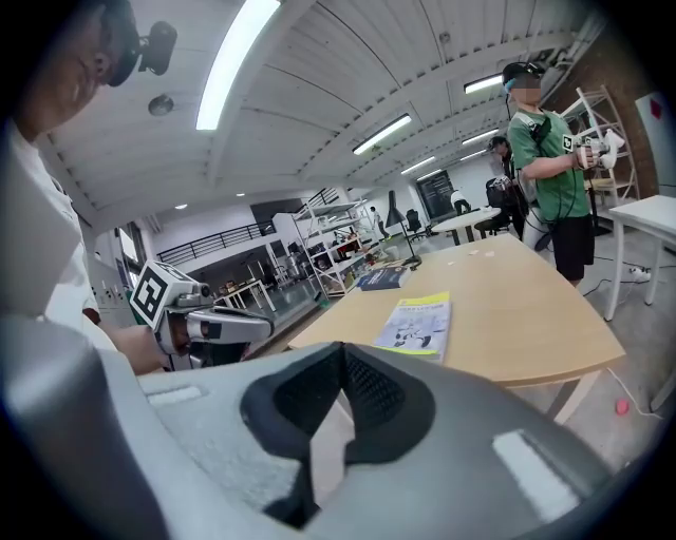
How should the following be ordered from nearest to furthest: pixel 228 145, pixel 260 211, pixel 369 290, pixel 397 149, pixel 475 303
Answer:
pixel 475 303 → pixel 369 290 → pixel 228 145 → pixel 397 149 → pixel 260 211

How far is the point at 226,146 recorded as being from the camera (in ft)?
5.103

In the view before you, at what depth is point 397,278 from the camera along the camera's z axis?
768 millimetres

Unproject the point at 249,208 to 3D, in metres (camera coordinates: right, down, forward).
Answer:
(-4.952, -3.100, 7.792)

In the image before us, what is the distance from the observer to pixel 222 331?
0.471 ft

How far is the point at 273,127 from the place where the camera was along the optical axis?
1.649 metres

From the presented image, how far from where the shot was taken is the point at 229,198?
680.9 centimetres

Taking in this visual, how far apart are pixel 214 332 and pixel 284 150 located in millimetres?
3017

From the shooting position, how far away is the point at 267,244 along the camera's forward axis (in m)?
8.061

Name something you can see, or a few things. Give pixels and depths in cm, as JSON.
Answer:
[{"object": "blue book", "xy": [382, 278], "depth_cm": 84.9}, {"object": "yellow-edged book", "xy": [418, 322], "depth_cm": 41.1}]

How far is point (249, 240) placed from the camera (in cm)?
752.8

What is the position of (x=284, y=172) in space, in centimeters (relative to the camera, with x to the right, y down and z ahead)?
(-116.0, -191.4, 294.5)

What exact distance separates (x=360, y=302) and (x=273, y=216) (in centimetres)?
911.5

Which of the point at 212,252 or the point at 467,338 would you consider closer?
the point at 467,338

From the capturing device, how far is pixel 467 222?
62.92 inches

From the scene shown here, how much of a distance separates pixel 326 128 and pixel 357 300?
8.884ft

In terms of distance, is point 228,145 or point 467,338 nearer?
point 467,338

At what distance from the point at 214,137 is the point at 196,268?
6.761 metres
